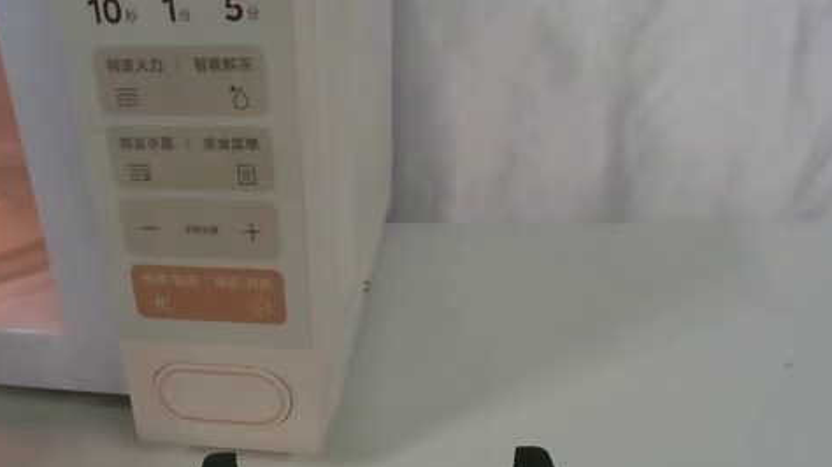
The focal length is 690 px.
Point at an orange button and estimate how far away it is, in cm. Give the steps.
Position in the image: (209, 295)
Opposite edges: (135, 290), (285, 297)
Size in pixels = sqrt((285 - 135)^2 + (297 - 290)^2) = 150 px
Real size ≈ 5.8 cm
Distance from the camera = focal length * real size / size in pixels = 690 * 5.8 / 150 = 26.7 cm
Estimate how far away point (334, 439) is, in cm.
31.4
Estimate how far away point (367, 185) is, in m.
0.385
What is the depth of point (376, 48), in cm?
39.6
